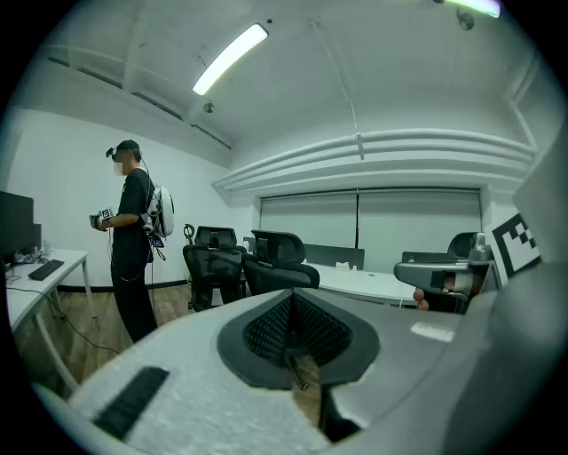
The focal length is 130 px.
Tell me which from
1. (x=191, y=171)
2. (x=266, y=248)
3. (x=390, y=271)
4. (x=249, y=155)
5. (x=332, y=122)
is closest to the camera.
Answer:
(x=266, y=248)

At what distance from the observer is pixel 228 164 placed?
9.279 ft

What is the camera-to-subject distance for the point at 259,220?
99.03 inches

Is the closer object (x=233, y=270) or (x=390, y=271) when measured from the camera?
(x=233, y=270)

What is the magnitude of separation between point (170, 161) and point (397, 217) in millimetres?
3532

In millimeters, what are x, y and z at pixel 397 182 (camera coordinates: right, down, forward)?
(1333, -528, 1298)

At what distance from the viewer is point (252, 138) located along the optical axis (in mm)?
2517

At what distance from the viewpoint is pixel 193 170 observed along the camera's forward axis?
84.26 inches

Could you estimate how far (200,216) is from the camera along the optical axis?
2.28 meters

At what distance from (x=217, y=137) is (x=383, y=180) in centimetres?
328.6

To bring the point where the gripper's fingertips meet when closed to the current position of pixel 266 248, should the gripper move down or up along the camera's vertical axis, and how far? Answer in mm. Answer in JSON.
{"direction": "down", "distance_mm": 52}

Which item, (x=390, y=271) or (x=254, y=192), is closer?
(x=390, y=271)

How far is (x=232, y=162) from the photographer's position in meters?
2.78

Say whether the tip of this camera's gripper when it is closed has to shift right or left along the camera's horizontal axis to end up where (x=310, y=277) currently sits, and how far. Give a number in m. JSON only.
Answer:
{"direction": "right", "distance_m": 0.103}

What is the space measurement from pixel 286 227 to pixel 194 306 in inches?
64.85

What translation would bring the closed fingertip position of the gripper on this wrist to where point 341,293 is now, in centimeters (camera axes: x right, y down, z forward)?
(39.9, 44.6, 78.1)

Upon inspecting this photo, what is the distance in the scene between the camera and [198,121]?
2.03m

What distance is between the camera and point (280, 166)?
1.70m

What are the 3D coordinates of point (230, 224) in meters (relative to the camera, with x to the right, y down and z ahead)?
(-1.182, -0.043, 2.707)

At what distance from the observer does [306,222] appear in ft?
6.61

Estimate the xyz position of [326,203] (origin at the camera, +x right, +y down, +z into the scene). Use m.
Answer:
(0.579, -0.340, 1.883)

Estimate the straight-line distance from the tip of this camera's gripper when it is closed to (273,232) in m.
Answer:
0.52

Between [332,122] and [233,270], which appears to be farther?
[332,122]

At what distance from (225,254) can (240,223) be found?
159.1 cm

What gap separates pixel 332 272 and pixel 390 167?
54.26 inches

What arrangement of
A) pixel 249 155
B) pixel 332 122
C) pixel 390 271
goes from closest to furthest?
pixel 390 271, pixel 332 122, pixel 249 155

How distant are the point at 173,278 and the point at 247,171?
7.226 ft
